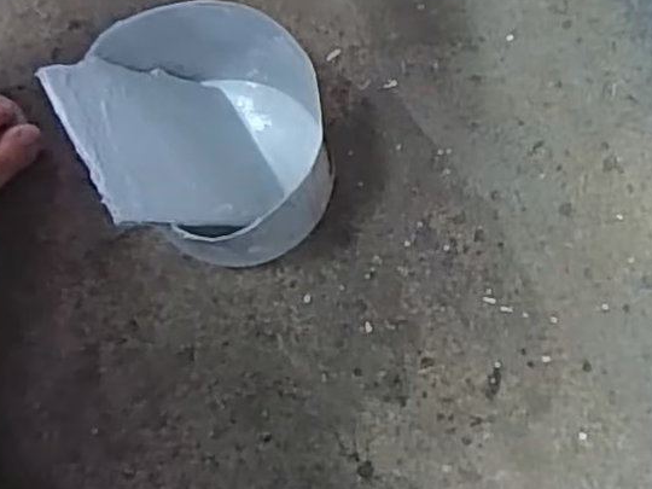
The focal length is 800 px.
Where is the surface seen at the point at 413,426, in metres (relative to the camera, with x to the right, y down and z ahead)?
(0.068, 0.141, 0.619)

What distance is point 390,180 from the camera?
26.09 inches

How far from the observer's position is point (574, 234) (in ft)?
2.11

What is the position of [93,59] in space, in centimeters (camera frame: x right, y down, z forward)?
(-15.0, -11.9, 52.4)

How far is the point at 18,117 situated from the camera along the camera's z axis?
0.68 m

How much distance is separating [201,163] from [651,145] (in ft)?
1.21

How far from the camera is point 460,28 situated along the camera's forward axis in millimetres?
688

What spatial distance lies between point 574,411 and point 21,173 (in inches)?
19.08

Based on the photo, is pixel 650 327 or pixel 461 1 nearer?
pixel 650 327

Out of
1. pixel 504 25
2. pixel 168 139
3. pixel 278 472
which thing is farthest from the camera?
pixel 504 25

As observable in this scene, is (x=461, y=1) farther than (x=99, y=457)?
Yes

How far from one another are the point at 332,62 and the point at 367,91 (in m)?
0.04

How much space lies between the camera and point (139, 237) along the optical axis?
66.8 cm

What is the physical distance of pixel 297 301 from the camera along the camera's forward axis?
64.5 centimetres

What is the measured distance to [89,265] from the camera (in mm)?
664

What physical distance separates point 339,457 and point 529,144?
0.30m

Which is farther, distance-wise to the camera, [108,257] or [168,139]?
[108,257]

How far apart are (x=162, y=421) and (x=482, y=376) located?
9.90 inches

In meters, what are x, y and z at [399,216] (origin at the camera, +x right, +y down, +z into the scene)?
(0.060, -0.023, 0.657)

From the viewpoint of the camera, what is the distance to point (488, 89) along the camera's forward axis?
2.212 feet

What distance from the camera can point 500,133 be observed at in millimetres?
664

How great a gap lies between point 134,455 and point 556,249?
0.37 meters

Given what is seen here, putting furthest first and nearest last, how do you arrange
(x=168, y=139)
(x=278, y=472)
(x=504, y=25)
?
(x=504, y=25)
(x=278, y=472)
(x=168, y=139)
